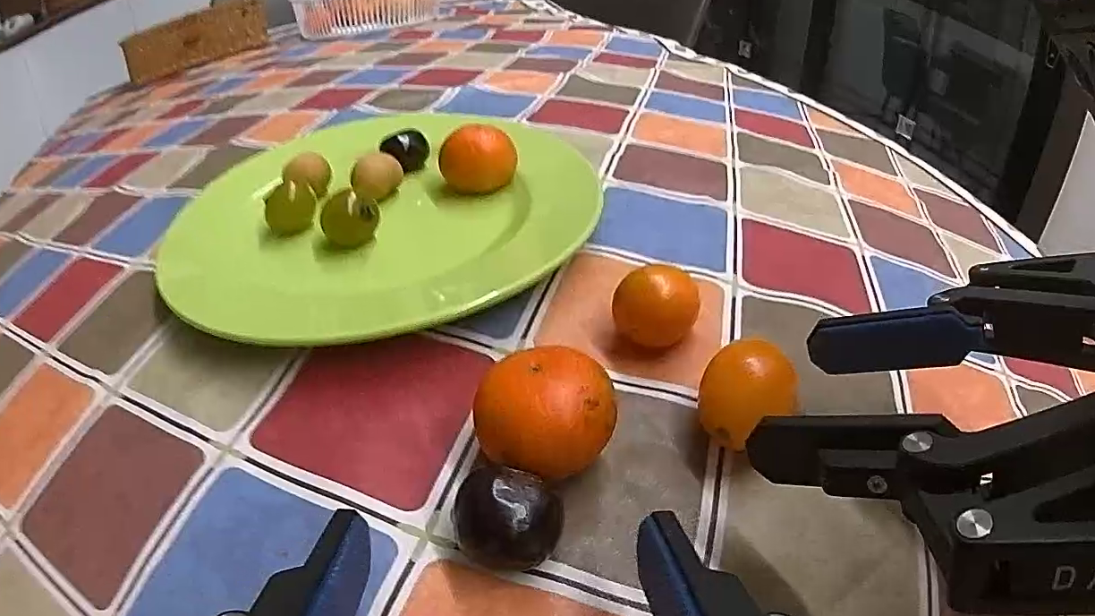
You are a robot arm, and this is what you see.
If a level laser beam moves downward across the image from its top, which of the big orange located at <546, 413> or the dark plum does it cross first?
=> the big orange
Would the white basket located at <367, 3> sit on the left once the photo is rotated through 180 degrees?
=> no
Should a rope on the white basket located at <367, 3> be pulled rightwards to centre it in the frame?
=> yes
